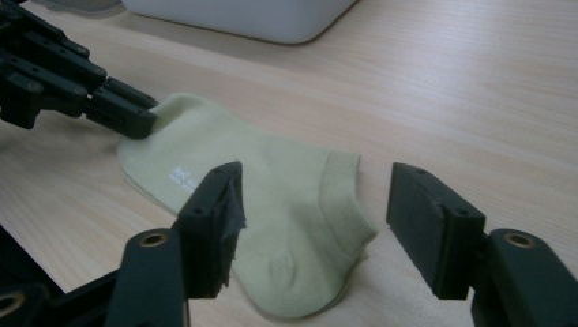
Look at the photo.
<question>Say which is more distant from the camera: the surface at (x=408, y=199) or the sock near (x=273, y=198).</question>
<answer>the sock near (x=273, y=198)</answer>
<question>Distance from the sock near (x=273, y=198) to the surface at (x=408, y=199)?</question>
<answer>approx. 9.7 centimetres</answer>
<question>At what distance from the camera does the surface at (x=402, y=149) appear?</question>
<answer>approx. 18.5 centimetres</answer>
<question>From where this photo was taken, how far away is the surface at (x=405, y=263)?</question>
<answer>approx. 14.2 centimetres</answer>
